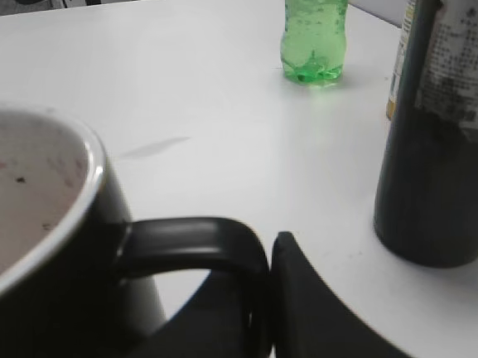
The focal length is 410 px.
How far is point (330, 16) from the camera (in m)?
0.368
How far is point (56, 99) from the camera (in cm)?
39.8
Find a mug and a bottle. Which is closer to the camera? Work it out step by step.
Mug: pixel (79, 303), depth ≈ 7.7 cm
Bottle: pixel (313, 41), depth ≈ 37.9 cm
Comparison: 7.7 < 37.9
Closer: mug
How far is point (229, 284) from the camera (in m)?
0.089
